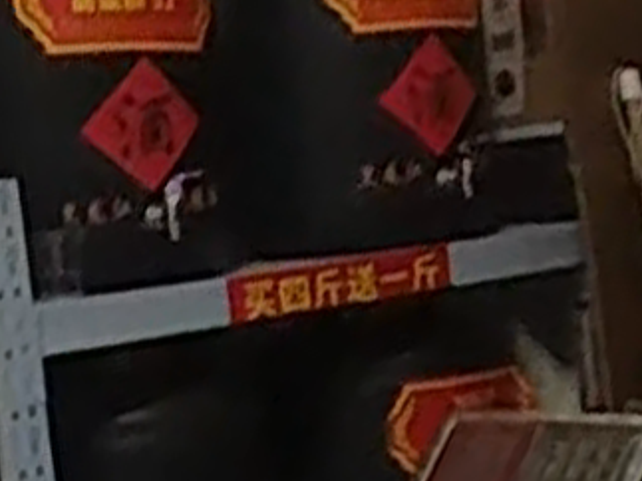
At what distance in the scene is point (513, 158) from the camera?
77.04 inches

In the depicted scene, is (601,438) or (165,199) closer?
(601,438)

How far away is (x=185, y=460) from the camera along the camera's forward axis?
174.4 cm

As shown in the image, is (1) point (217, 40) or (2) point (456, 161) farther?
(2) point (456, 161)

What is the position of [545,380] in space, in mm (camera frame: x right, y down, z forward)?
(270, 169, 1875)

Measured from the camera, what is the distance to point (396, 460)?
1806mm

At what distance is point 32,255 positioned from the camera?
4.912 feet

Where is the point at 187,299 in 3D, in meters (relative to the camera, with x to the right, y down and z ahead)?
(-0.137, 0.060, 1.593)

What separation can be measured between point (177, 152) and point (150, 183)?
0.05 m

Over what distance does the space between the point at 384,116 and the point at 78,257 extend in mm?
372

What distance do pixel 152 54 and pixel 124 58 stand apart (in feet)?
0.09

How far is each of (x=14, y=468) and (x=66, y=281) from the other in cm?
19.0

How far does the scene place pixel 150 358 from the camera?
1640mm

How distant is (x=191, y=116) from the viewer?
1541 millimetres

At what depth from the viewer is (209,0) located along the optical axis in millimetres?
1541

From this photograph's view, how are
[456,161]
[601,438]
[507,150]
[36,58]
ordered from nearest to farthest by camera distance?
[601,438] → [36,58] → [456,161] → [507,150]

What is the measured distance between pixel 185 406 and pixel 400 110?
400 mm

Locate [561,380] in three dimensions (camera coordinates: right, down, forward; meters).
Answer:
(0.291, 0.170, 1.885)

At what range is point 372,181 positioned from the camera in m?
1.69

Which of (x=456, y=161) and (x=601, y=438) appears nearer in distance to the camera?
(x=601, y=438)

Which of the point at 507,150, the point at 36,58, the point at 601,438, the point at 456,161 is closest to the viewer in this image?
the point at 601,438

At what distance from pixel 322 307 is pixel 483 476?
1.324 feet

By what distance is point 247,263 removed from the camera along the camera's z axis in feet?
5.31
